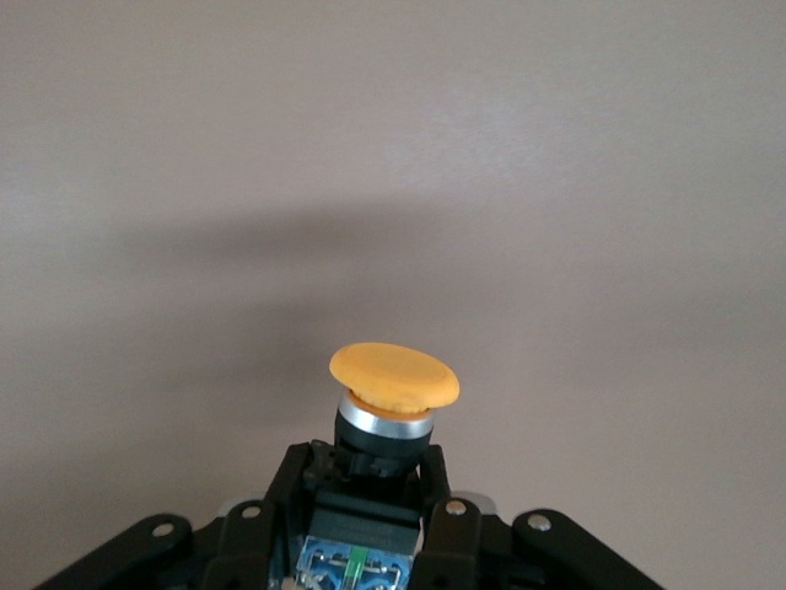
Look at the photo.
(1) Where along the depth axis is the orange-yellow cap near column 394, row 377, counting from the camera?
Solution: 143mm
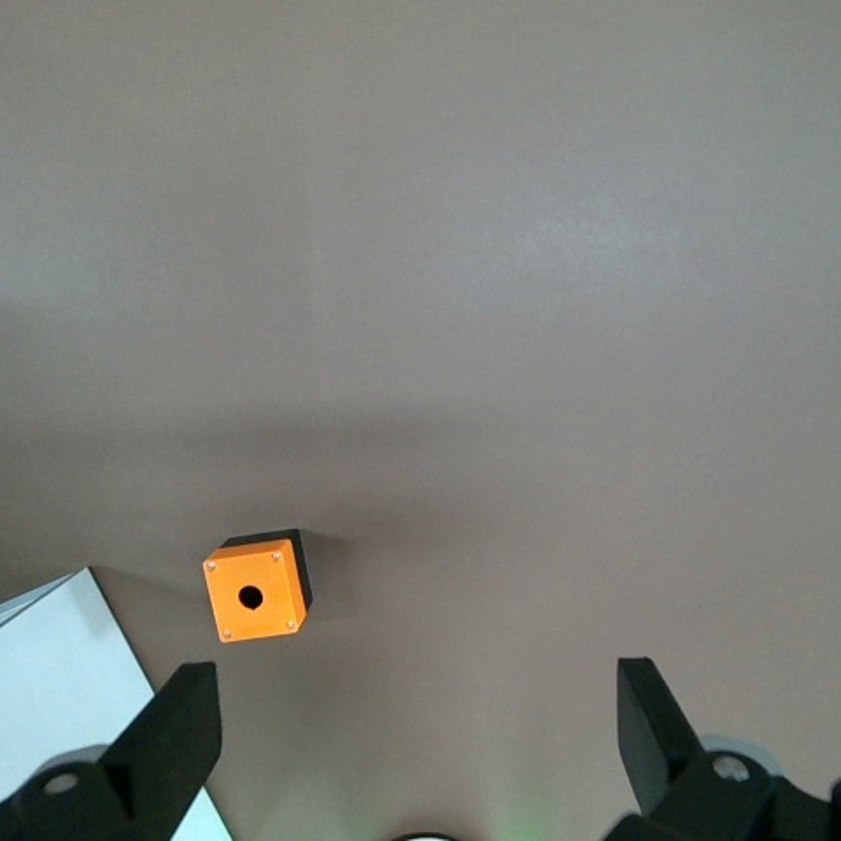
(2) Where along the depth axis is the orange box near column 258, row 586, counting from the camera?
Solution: 593mm
